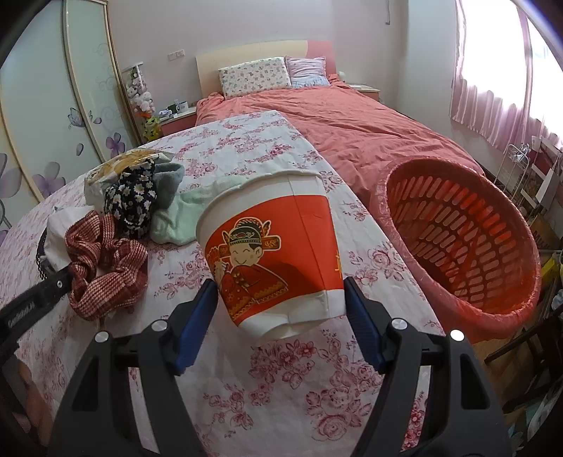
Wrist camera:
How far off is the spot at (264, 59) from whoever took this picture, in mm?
about 1643 mm
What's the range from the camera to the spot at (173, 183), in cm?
about 18.4 cm
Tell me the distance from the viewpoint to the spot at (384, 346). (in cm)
about 6.6 cm
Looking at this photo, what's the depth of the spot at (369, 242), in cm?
about 16.4 cm
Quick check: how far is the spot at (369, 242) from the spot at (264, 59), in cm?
about 225.7 cm
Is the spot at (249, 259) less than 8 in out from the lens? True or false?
true
